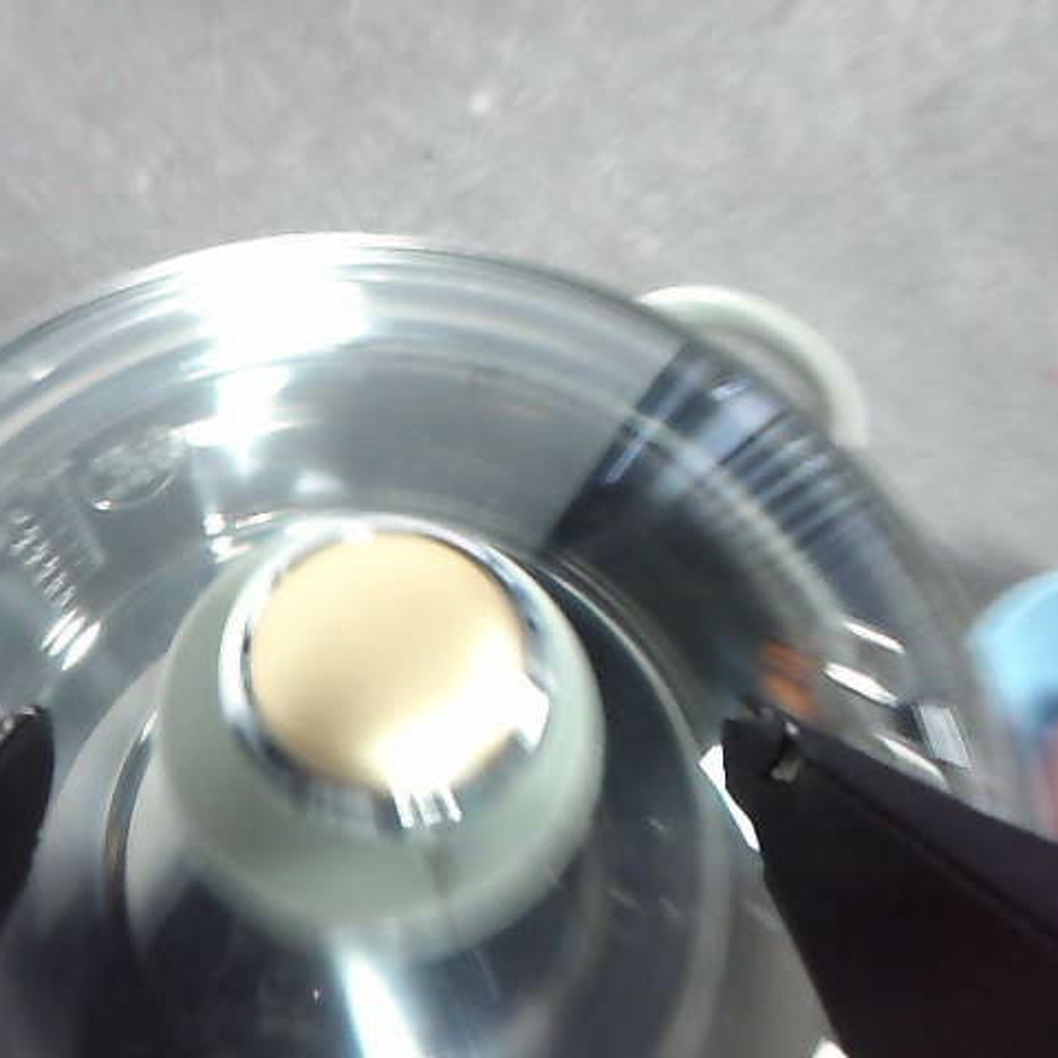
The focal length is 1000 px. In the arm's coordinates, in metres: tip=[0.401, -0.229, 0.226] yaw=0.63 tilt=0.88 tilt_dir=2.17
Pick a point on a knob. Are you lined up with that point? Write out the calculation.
Knob: at (378, 664)
Where the gripper would land if it went straight down: (392, 743)
Gap right in the image ≈ -0.002 m
Gap up in the image ≈ 0.010 m
Image right, in the arm's axes = (cos(yaw), sin(yaw)) = (cos(0.63), sin(0.63)) = (0.808, 0.589)
Image up, in the arm's axes = (-sin(yaw), cos(yaw)) = (-0.589, 0.808)
Move = gap right × image right + gap up × image up = -0.002 × (0.808, 0.589) + 0.010 × (-0.589, 0.808) = (-0.008, 0.007) m
Goal = tip + move = (0.401, -0.229) + (-0.008, 0.007) = (0.393, -0.222) m
Distance to move = √((-0.008)² + 0.007²) = 0.011 m
Lined up (within 0.02 m)? 0.011 < 0.02, so yes
